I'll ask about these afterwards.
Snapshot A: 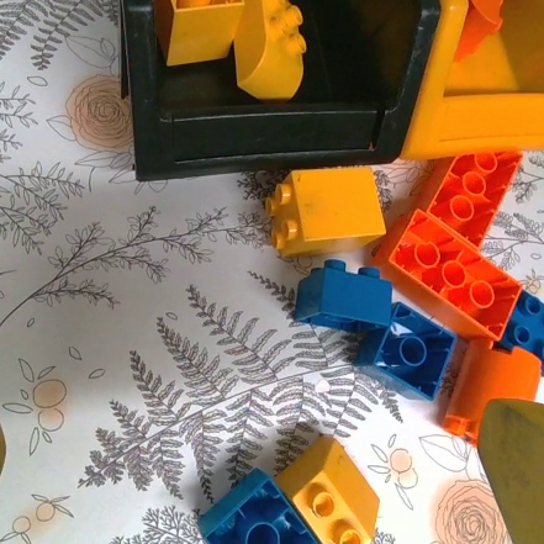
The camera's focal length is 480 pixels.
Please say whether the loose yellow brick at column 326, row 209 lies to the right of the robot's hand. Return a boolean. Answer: true
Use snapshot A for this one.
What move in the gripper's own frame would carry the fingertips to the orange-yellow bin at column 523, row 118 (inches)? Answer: To get to the orange-yellow bin at column 523, row 118: 5.4 in to the right, 1.1 in up and 6.4 in forward.
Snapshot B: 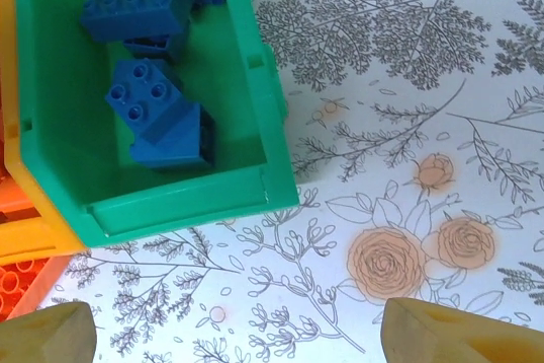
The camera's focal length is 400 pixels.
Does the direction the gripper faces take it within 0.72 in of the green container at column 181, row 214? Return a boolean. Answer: false
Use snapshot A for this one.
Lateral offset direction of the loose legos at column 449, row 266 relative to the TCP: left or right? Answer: Looks like right.
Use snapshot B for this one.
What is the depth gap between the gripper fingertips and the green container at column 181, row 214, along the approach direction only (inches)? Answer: Estimated 4.1 in.
